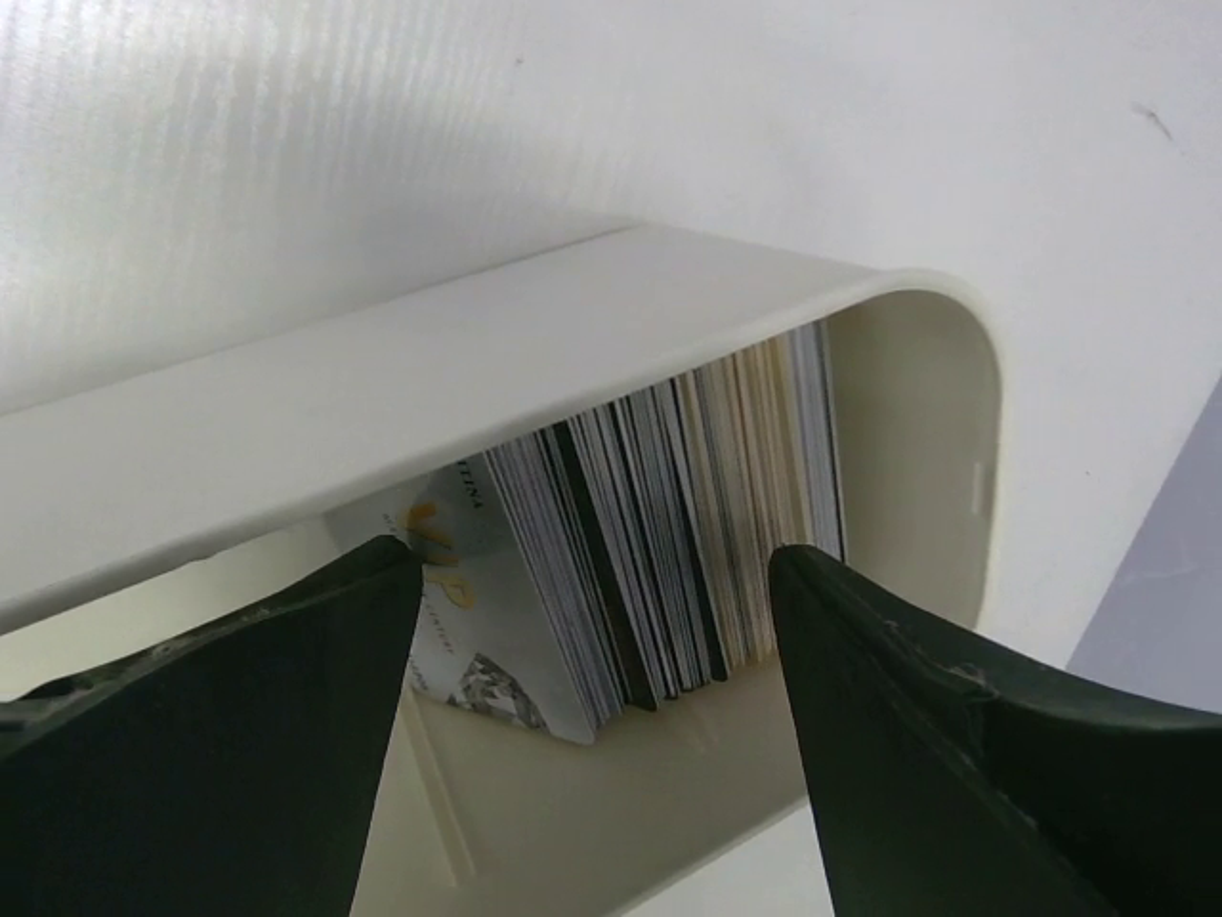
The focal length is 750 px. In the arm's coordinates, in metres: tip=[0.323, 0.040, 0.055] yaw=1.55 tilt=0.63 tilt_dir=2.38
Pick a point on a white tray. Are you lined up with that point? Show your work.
White tray: at (478, 363)
Where the gripper would land if lowered straight down: (593, 546)
Offset right in the image ≈ -0.025 m
Offset up in the image ≈ 0.045 m
Image right, in the arm's axes = (cos(yaw), sin(yaw)) = (cos(1.55), sin(1.55)) = (0.021, 1.000)
Image up, in the arm's axes = (-sin(yaw), cos(yaw)) = (-1.000, 0.021)
Move = offset right × image right + offset up × image up = -0.025 × (0.021, 1.000) + 0.045 × (-1.000, 0.021) = (-0.046, -0.024) m
Target = tip + move = (0.323, 0.040) + (-0.046, -0.024) = (0.277, 0.016) m
Distance to move = √((-0.046)² + (-0.024)²) = 0.052 m
Lined up (within 0.02 m)? 0.052 ≥ 0.02, so no
